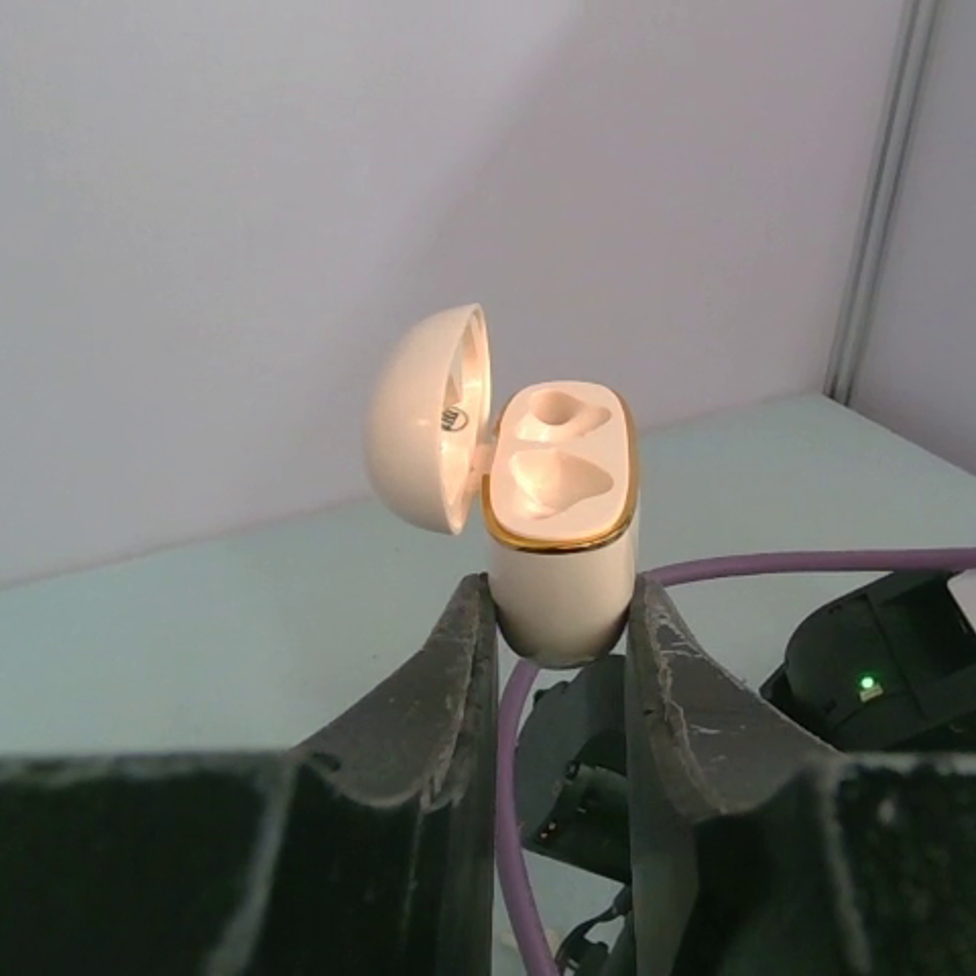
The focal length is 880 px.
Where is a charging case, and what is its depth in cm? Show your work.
Position in the image: (547, 468)
Edges: (404, 338), (629, 595)
Span in the image = √((629 − 404)² + (595 − 338)²) = 342 px
Physical span ≈ 4.9 cm
Depth = focal length × physical span ÷ span in the image = 880 × 4.9 ÷ 342 = 12.6 cm
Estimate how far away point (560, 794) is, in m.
0.266
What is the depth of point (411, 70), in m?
0.671
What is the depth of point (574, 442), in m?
0.134
